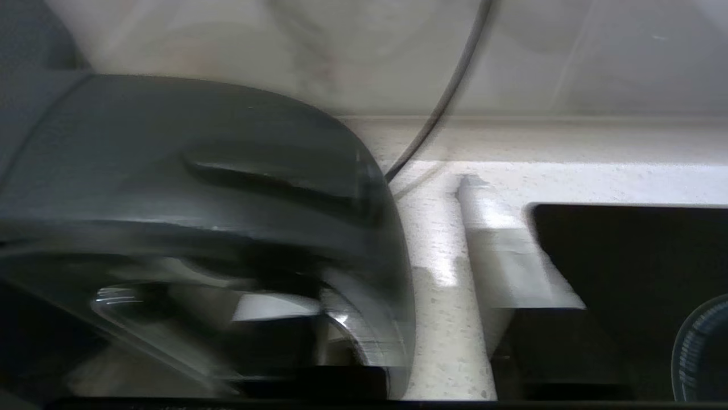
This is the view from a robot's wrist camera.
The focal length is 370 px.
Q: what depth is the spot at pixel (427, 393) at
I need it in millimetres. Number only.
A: 248
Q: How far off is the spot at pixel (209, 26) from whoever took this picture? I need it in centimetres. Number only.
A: 29.4
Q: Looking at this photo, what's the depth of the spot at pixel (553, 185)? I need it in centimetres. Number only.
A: 34.8
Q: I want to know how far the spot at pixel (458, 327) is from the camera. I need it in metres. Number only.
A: 0.280
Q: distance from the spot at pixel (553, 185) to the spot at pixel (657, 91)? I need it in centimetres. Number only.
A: 11.5
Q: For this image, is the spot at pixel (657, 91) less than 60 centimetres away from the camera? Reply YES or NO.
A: YES
